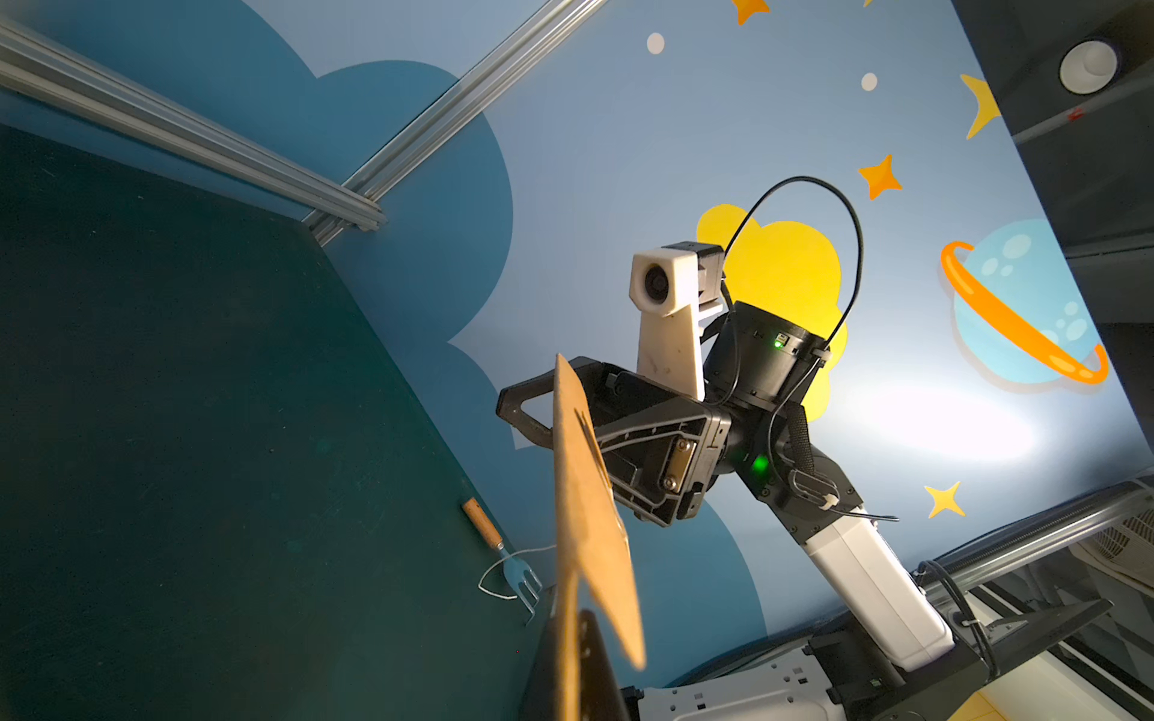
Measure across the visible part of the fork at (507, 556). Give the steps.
Actual span ≈ 20.0 cm
Endpoints: (472, 498), (536, 603)
Span in pixels = sqrt((536 - 472)^2 + (603 - 498)^2) = 123 px
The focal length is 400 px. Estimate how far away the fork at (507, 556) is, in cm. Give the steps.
Distance = focal length * actual span / span in pixels = 400 * 20.0 / 123 = 65.0 cm
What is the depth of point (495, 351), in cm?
67.2
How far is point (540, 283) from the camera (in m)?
0.647
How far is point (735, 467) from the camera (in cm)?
30.8
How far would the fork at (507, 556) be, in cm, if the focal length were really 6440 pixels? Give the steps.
Distance = focal length * actual span / span in pixels = 6440 * 20.0 / 123 = 1047.2 cm
